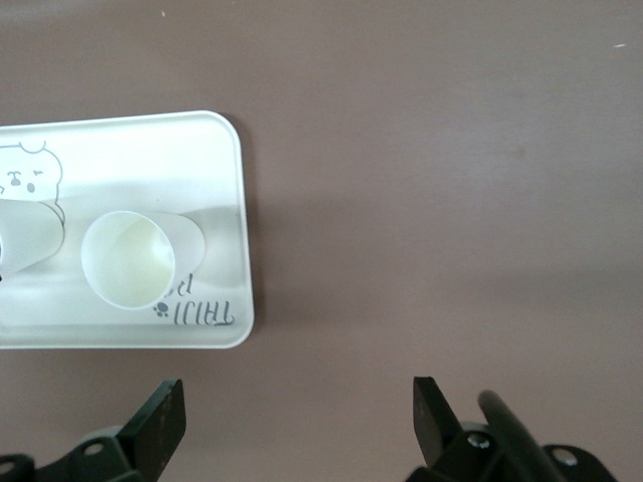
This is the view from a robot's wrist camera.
Operator: how much to nudge the hand left or right for the cup at (32, 233)
(A) 26.5 cm to the left (B) 26.5 cm to the right
Robot: (A) 26.5 cm to the left
Operator: how far in front of the tool tip is the cup at (32, 233), along the approach
(A) 21.2 cm (B) 9.9 cm
Robot: (A) 21.2 cm
Operator: Is it an upward or downward move in the gripper's image to point at the cup at (32, 233)?
(A) down (B) up
Robot: (B) up
